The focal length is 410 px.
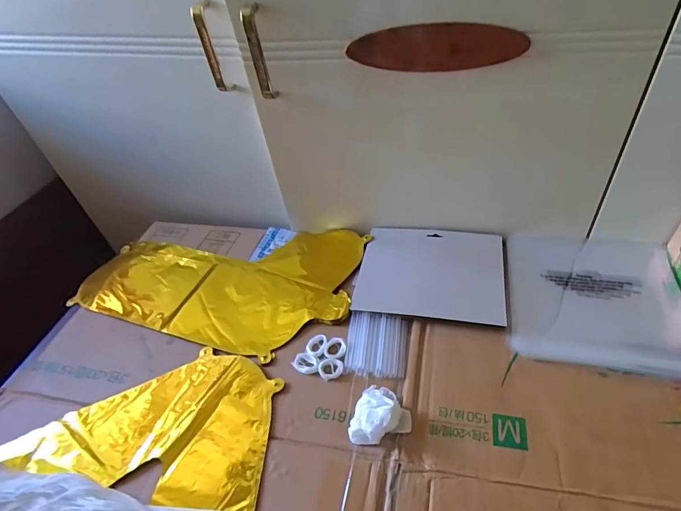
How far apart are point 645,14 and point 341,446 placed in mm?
732

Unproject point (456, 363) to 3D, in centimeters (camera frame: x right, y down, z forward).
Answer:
(13.7, 12.7, 46.8)

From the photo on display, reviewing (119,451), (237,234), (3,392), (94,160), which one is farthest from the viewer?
(94,160)

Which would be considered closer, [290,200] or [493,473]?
[493,473]

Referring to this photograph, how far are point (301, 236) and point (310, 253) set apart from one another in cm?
4.7

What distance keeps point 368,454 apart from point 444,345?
6.10 inches

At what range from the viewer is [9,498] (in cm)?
40.7

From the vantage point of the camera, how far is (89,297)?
0.629 metres

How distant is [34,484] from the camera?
0.405 metres

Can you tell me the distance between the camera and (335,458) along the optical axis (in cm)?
41.2

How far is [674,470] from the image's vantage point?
35.6 centimetres

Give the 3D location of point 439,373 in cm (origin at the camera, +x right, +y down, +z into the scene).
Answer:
(11.5, 13.6, 46.2)

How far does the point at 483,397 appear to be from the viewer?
43.4 cm

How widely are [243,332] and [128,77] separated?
2.214 ft

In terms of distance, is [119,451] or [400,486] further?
[119,451]

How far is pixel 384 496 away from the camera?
38.0 cm

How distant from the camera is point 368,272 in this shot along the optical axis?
22.62 inches

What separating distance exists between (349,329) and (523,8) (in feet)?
2.074

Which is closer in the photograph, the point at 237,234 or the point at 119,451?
the point at 119,451

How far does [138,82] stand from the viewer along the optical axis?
0.914 meters

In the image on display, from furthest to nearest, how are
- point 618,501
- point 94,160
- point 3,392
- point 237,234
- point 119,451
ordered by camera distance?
point 94,160, point 237,234, point 3,392, point 119,451, point 618,501

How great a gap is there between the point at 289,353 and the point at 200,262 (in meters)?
0.237

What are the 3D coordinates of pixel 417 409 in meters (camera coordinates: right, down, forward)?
(0.083, 0.166, 0.434)
